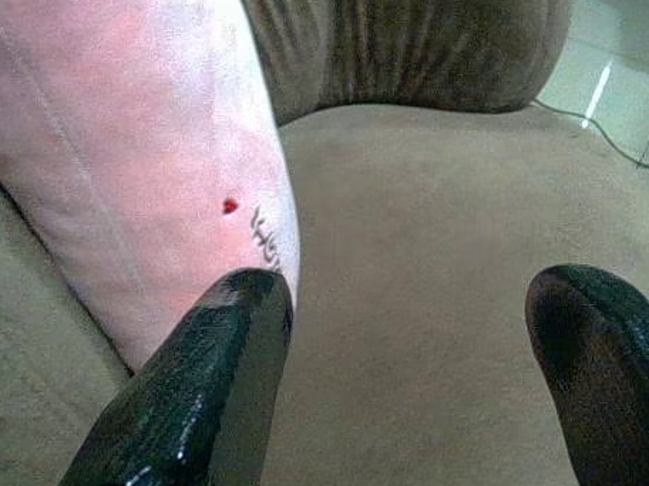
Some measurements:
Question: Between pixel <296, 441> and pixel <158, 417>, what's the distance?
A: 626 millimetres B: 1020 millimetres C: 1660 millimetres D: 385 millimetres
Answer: D: 385 millimetres

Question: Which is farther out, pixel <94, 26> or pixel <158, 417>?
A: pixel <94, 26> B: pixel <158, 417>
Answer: A: pixel <94, 26>

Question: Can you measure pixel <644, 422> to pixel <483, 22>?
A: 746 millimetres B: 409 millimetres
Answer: A: 746 millimetres

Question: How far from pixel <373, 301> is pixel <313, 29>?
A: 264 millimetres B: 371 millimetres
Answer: B: 371 millimetres

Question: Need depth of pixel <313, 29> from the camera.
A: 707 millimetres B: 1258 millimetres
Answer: A: 707 millimetres

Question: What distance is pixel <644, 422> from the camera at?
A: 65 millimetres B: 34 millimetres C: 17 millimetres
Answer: A: 65 millimetres

